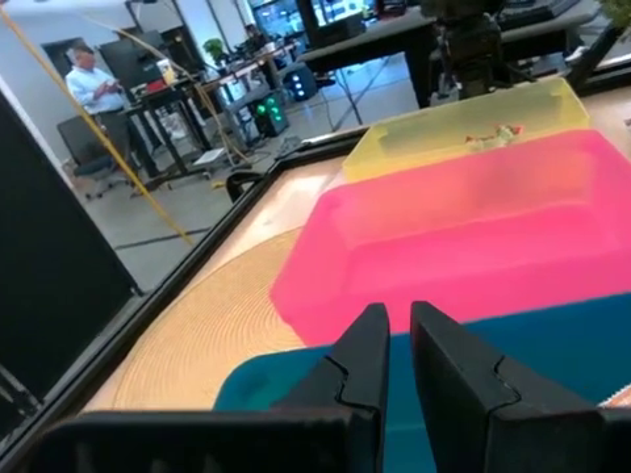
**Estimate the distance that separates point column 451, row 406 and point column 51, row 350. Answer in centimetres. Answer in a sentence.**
The segment joining point column 451, row 406 and point column 51, row 350 has a length of 286.0 cm.

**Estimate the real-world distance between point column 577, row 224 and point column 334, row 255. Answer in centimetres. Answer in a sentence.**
Measured in 3D, the distance from point column 577, row 224 to point column 334, row 255 is 22.7 cm.

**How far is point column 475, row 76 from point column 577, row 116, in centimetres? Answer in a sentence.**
From point column 475, row 76 to point column 577, row 116 it is 27.1 cm.

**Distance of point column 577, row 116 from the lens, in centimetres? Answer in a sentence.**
Point column 577, row 116 has a depth from the camera of 40.9 cm.

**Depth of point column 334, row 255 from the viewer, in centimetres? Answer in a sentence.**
The estimated depth of point column 334, row 255 from the camera is 42.6 cm.

